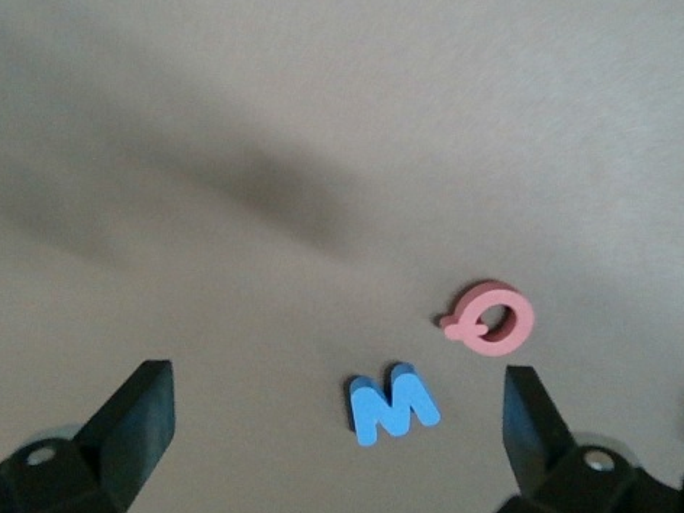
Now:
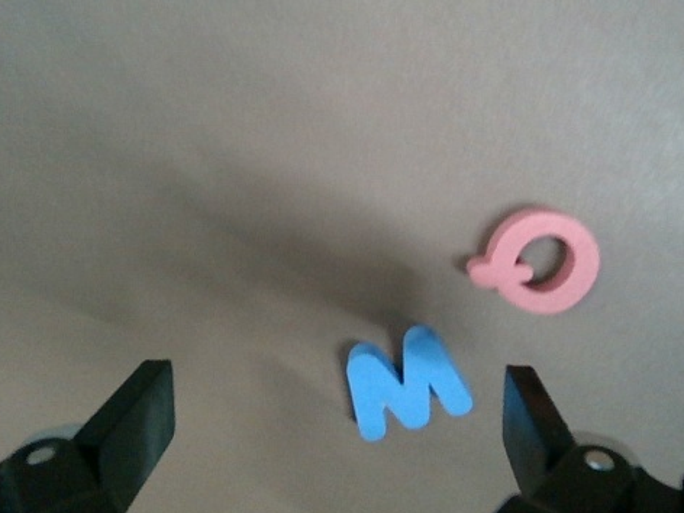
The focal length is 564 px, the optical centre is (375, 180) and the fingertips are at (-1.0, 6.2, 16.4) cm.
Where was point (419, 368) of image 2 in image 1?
[403, 393]
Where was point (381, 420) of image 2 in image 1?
[374, 431]
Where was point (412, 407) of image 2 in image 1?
[397, 421]
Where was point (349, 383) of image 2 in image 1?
[351, 404]
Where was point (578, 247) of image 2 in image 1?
[520, 311]
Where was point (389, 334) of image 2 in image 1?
[380, 370]
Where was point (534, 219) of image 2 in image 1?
[490, 293]
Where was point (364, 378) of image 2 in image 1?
[363, 403]
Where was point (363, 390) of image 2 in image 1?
[360, 409]
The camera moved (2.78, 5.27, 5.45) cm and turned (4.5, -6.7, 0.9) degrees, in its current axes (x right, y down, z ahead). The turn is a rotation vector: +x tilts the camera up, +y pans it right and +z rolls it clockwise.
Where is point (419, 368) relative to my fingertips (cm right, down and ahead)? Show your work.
Same point in image 1: (403, 393)
Lens distortion: small
With the camera's turn undone = (403, 393) rotated by (-4.5, 6.7, -0.9) degrees = (476, 448)
Disparity in y = 448 − 368 = 80 px
Pixels from centre = 448 − 180 = 268 px
Depth = (focal length × move down − pixels from centre × move ahead) / disparity = (564 × 5.27 − 268 × 5.45) / 80 = (2972.28 − 1460.6) / 80 = 1511.68 / 80 = 18.9 cm
Right of the camera = (x − centre x) × depth / focal length = (419 − 375) × 18.9 / 564 = 1.5 cm
Down from the camera = (y − centre y) × depth / focal length = (368 − 180) × 18.9 / 564 = 6.3 cm
Offset = (right, down, depth) − fingertips = (1.5, 6.3, 18.9) − (-1.0, 6.2, 16.4) = (2.5, 0.1, 2.5) cm
Is that point where the fingertips would close? no
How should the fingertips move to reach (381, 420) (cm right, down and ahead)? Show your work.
Same point in image 1: (374, 431)
Lens distortion: small
With the camera's turn undone = (374, 431) rotated by (-4.5, 6.7, -0.9) degrees = (446, 488)
Disparity in y = 488 − 420 = 68 px
Pixels from centre = 488 − 180 = 308 px
Depth = (focal length × move down − pixels from centre × move ahead) / disparity = (564 × 5.27 − 308 × 5.45) / 68 = (2972.28 − 1678.6) / 68 = 1293.68 / 68 = 19.0 cm
Right of the camera = (x − centre x) × depth / focal length = (381 − 375) × 19.0 / 564 = 0.2 cm
Down from the camera = (y − centre y) × depth / focal length = (420 − 180) × 19.0 / 564 = 8.1 cm
Offset = (right, down, depth) − fingertips = (0.2, 8.1, 19.0) − (-1.0, 6.2, 16.4) = (1.2, 1.9, 2.6) cm
Is that point where the fingertips would close? no
